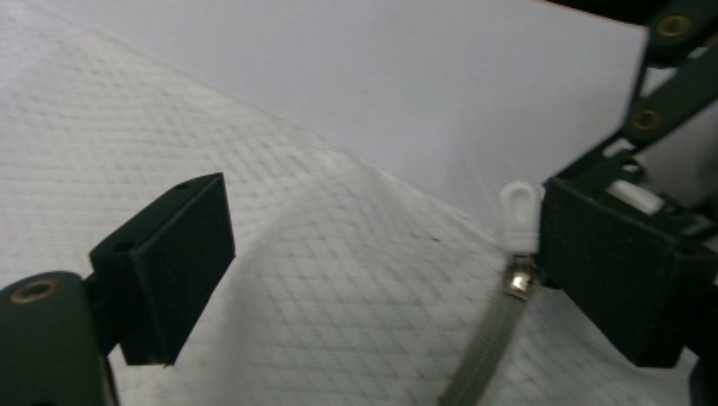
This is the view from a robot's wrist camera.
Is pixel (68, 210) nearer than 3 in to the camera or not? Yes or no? no
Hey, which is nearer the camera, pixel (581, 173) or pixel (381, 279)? pixel (581, 173)
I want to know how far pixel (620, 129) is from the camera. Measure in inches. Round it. about 3 in
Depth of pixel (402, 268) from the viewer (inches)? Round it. about 5 in
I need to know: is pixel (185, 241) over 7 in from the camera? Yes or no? no
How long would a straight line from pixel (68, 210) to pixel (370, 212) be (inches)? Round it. about 5 in
